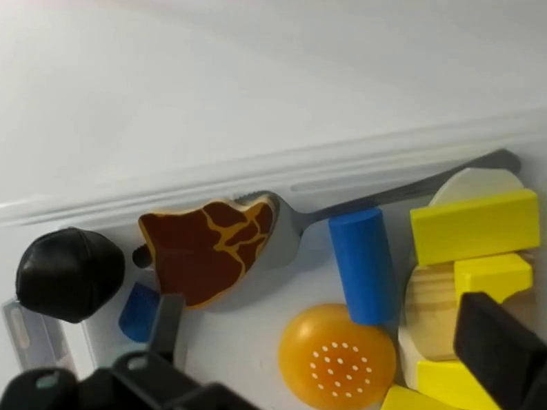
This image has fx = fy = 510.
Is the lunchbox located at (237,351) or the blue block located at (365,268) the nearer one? The blue block is closest.
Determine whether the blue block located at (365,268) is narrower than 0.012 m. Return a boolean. false
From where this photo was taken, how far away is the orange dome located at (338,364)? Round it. That's 28 cm.
